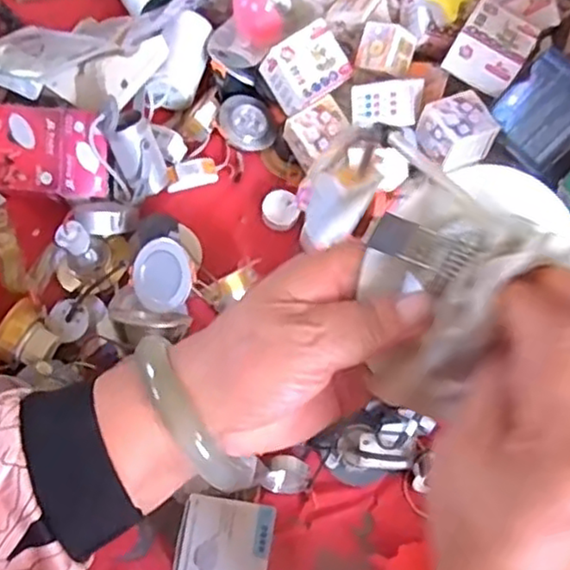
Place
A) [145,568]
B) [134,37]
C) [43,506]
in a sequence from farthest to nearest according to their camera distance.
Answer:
[134,37] → [145,568] → [43,506]

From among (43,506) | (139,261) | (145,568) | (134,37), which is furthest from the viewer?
(134,37)

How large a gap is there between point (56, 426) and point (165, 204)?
698mm

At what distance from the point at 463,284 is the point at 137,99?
2.467 feet

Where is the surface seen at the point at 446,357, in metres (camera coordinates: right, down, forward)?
(0.062, 0.030, 0.269)

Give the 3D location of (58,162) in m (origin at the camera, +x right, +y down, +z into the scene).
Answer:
(-0.289, -0.149, 0.870)

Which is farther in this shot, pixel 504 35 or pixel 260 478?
pixel 504 35

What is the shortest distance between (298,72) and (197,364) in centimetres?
68.5

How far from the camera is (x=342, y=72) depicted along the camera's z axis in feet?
3.02

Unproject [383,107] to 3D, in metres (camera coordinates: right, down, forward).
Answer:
(0.114, -0.207, 0.877)

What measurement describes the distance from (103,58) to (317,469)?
57.1 centimetres

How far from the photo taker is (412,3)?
941 mm

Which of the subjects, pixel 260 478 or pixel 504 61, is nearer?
pixel 260 478

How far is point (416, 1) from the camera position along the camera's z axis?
0.93m

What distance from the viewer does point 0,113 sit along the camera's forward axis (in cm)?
87.1

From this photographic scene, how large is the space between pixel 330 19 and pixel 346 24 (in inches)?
0.84

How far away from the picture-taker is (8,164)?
0.87m

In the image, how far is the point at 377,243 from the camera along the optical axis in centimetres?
28.3

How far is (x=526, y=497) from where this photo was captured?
0.21m

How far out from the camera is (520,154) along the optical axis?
0.87 m

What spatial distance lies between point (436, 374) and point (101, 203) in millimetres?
692

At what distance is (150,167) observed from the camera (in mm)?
879

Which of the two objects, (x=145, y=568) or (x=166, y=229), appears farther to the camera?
(x=166, y=229)
